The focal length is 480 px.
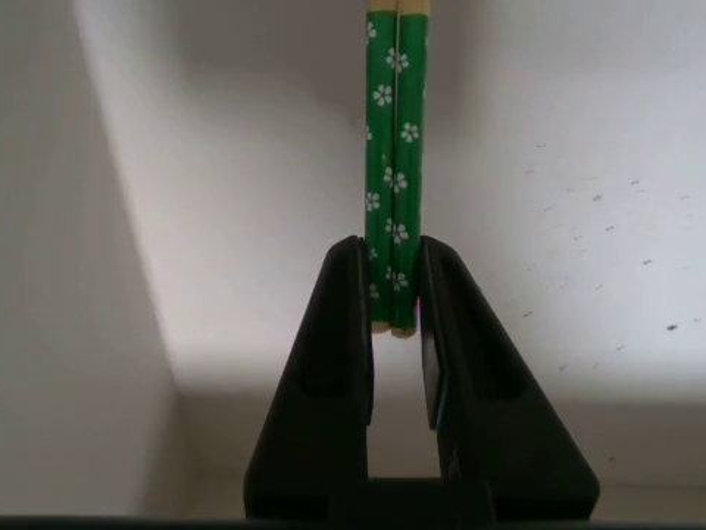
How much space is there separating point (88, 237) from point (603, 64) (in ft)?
0.546

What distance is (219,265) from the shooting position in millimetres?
188

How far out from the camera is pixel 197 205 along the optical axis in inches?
6.82

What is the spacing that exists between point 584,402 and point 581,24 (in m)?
0.153

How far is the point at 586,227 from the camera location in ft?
0.550

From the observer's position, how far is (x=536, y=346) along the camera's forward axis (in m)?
0.196

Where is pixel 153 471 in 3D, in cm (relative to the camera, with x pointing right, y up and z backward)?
(-8.3, -8.6, -20.0)

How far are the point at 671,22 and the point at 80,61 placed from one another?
0.171 metres

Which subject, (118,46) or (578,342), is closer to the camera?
(118,46)

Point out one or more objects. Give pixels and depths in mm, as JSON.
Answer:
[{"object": "open drawer", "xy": [622, 221], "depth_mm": 166}]

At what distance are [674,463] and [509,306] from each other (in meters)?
0.122

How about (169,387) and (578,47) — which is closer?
(578,47)

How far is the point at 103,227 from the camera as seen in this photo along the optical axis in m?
0.161

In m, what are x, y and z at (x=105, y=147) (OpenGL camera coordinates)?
(-0.082, 0.039, -0.159)

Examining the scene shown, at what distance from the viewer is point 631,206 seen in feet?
0.532

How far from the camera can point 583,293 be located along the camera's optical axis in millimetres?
182

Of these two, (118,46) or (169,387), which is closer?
(118,46)

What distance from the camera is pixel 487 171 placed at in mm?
158
